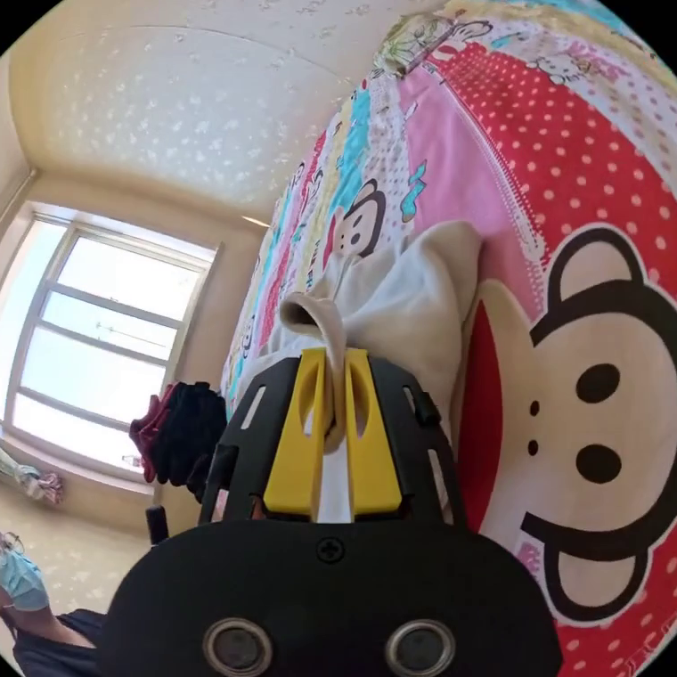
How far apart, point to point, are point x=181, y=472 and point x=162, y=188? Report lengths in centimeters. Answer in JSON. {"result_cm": 185.3}
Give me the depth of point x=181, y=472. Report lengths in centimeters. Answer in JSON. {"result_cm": 65.7}
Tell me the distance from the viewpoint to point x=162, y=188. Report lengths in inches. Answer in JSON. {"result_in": 53.5}
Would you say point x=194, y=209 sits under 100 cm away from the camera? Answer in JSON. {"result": false}
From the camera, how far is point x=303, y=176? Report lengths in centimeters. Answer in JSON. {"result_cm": 100.7}
